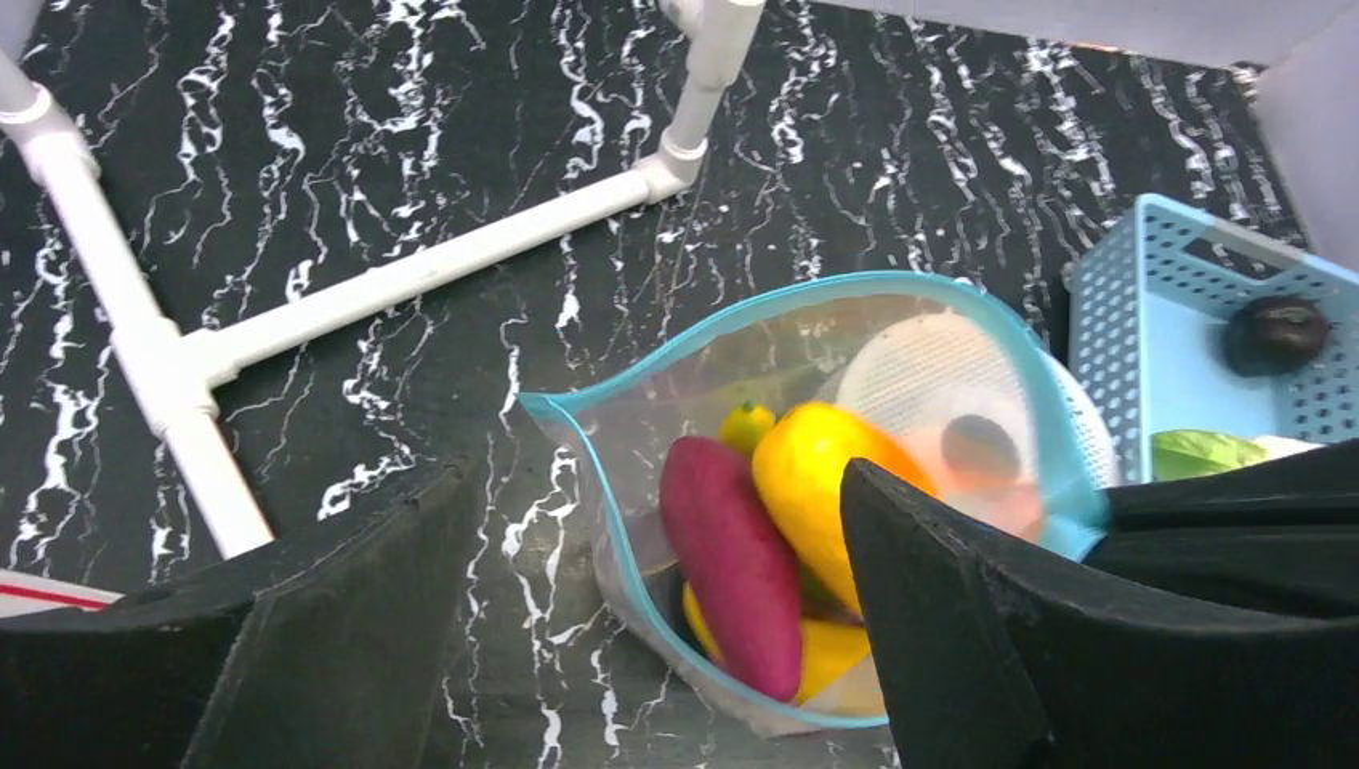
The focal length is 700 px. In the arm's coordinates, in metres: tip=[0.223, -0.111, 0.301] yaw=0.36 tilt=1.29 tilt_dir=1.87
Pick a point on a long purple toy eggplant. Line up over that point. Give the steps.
Long purple toy eggplant: at (736, 561)
Going straight down, the gripper lands at: (565, 612)
Error right in the picture ~ 0.055 m
Error up in the picture ~ 0.005 m
Picture right, in the arm's axes = (cos(yaw), sin(yaw)) = (cos(0.36), sin(0.36)) = (0.936, 0.352)
Picture up, in the arm's axes = (-sin(yaw), cos(yaw)) = (-0.352, 0.936)
Move = error right * picture right + error up * picture up = 0.055 * (0.936, 0.352) + 0.005 * (-0.352, 0.936) = (0.050, 0.024) m
Goal = tip + move = (0.223, -0.111) + (0.050, 0.024) = (0.273, -0.087) m
Distance to move = sqrt(0.050**2 + 0.024**2) = 0.055 m
Lined up to begin with (within 0.02 m)? 0.055 >= 0.02, so no
